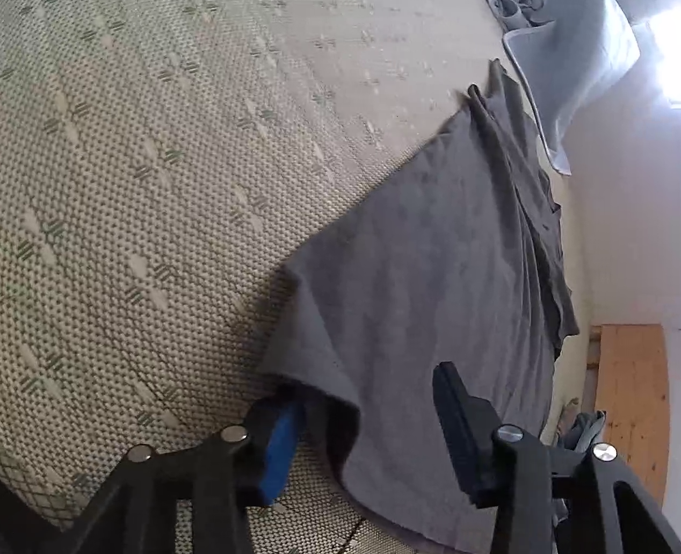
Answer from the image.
Query: So which is further, point x=607, y=407 or point x=306, y=308?
Result: It would be point x=607, y=407.
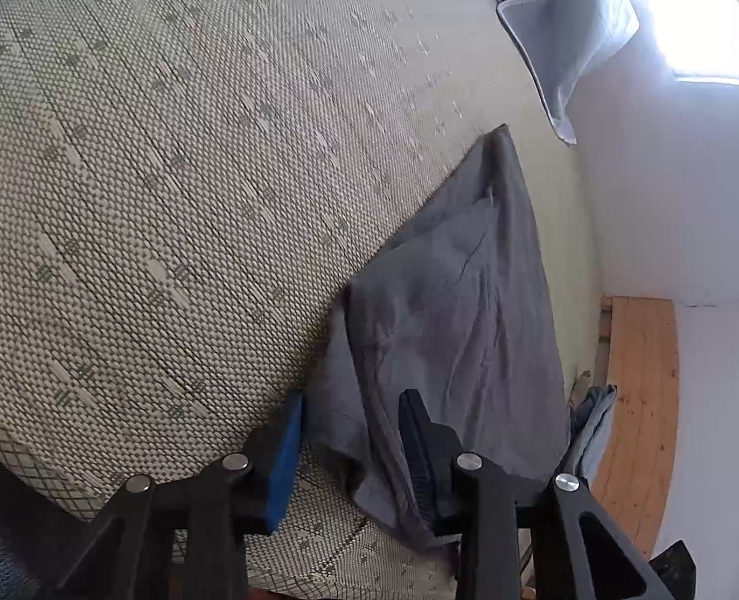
Query: So which is further, point x=544, y=542 or point x=620, y=229?
Result: It would be point x=620, y=229.
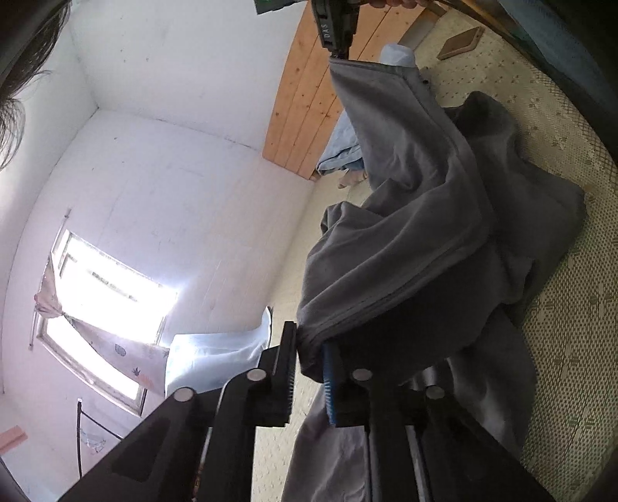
Query: So which is further, point x=308, y=124 or point x=348, y=197?
Result: It would be point x=308, y=124.
